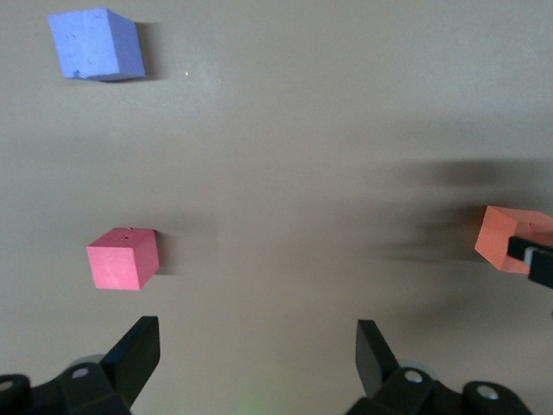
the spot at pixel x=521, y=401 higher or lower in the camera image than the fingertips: lower
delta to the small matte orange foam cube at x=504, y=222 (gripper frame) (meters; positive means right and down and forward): (0.263, -0.031, 0.214)
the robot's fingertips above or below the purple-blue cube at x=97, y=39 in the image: below
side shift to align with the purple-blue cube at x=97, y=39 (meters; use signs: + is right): -0.171
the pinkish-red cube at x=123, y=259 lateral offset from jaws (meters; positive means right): -0.180
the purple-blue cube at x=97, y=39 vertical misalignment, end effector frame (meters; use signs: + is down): -0.217
